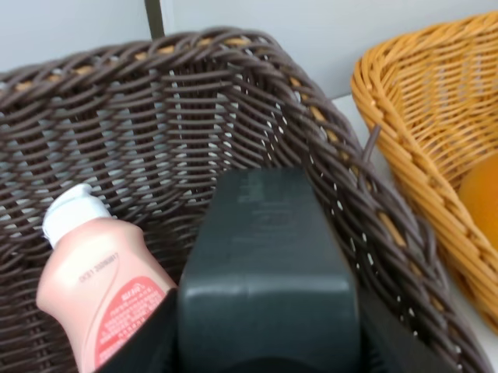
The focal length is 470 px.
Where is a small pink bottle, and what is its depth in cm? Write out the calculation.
Position in the image: (103, 283)
Endpoints: (39, 307), (143, 241)
Size in pixels = sqrt((143 - 39)**2 + (307 - 241)**2) = 123 px
True size ~ 4.8 cm
Distance from the camera = focal length * true size / size in pixels = 470 * 4.8 / 123 = 18.3 cm
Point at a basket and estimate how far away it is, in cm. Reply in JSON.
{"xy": [144, 120], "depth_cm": 21.1}
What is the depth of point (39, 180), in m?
0.211
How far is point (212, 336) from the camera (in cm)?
8.8
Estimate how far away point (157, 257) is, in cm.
23.8
